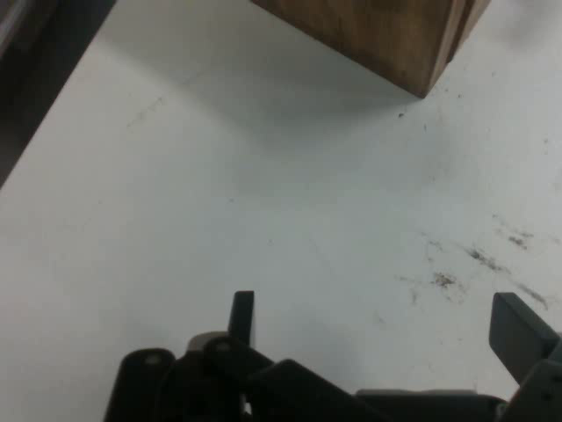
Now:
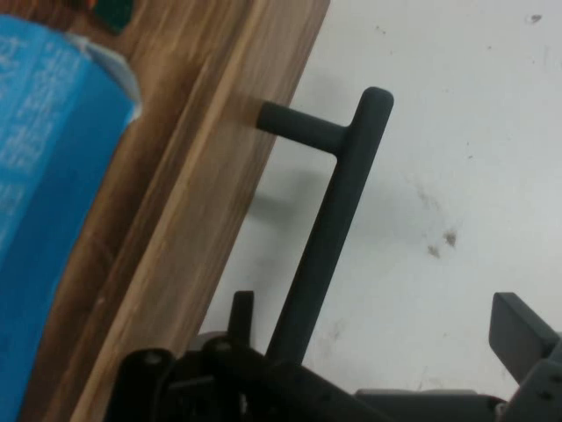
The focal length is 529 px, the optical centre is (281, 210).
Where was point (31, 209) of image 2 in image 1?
out of view
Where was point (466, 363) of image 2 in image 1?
out of view
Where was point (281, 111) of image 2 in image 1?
out of view
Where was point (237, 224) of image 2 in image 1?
out of view
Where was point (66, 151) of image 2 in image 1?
out of view
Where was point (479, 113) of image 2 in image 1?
out of view
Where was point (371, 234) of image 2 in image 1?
out of view
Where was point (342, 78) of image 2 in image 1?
out of view
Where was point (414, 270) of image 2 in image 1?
out of view
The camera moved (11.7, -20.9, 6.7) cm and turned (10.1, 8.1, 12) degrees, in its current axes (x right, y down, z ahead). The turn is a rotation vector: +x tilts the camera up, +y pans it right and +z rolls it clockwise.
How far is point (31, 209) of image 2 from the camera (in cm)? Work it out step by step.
Same point in image 1: out of view, so can't triangulate
Depth by eye ~ 12.5 cm
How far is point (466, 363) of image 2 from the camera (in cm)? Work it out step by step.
Same point in image 1: out of view, so can't triangulate
Depth by eye ~ 27.6 cm
